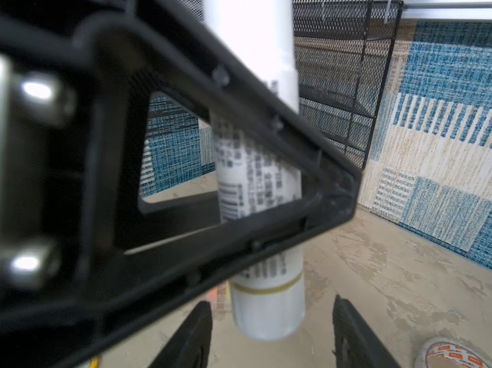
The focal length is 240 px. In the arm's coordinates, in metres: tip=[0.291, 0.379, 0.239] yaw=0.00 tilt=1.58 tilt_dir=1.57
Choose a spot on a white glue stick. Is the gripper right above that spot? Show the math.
White glue stick: pixel (247, 4)
Going straight down, the gripper lands at: (271, 316)
Gap right in the picture: about -0.012 m
Gap up in the picture: about 0.007 m
Picture right, in the arm's axes = (cos(yaw), sin(yaw)) = (cos(0.00), sin(0.00)) = (1.000, 0.000)
Picture up, in the arm's axes = (-sin(yaw), cos(yaw)) = (0.000, 1.000)
Move = gap right * picture right + gap up * picture up = -0.012 * (1.000, 0.000) + 0.007 * (0.000, 1.000) = (-0.012, 0.007) m
Goal = tip + move = (0.291, 0.379) + (-0.012, 0.007) = (0.279, 0.386) m
Distance to move = sqrt((-0.012)^2 + 0.007^2) = 0.014 m
Lined up (within 0.02 m)? 0.014 < 0.02, so yes
